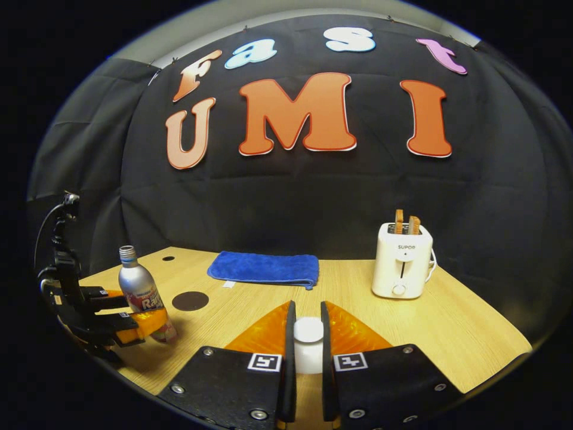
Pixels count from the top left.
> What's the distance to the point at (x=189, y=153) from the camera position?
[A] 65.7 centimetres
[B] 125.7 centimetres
[A]
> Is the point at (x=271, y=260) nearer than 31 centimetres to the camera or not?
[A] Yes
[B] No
[B]
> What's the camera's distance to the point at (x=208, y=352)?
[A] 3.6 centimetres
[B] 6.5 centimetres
[B]
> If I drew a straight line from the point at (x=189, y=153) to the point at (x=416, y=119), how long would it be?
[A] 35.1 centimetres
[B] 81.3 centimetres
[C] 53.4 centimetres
[B]
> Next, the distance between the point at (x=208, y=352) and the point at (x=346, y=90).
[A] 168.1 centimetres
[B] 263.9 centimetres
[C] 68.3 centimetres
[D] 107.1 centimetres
[C]
